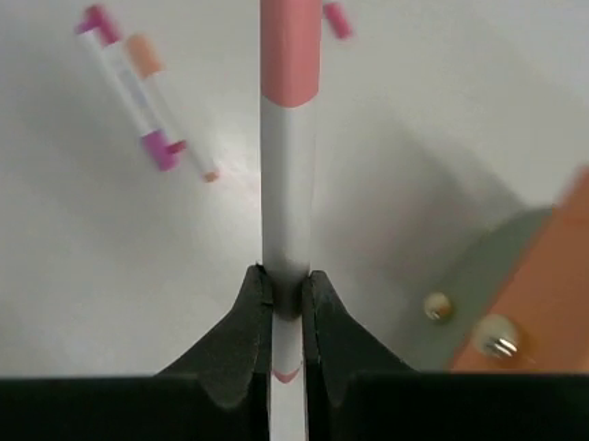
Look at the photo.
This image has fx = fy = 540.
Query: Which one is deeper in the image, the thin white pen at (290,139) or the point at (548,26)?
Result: The point at (548,26)
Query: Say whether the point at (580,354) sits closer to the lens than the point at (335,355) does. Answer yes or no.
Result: No
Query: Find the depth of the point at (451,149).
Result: Approx. 458 mm
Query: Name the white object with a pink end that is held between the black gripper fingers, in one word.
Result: Marker
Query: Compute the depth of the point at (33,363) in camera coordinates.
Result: Approx. 414 mm
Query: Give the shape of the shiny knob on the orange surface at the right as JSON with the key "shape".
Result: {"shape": "round"}
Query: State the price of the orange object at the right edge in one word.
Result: Unknown
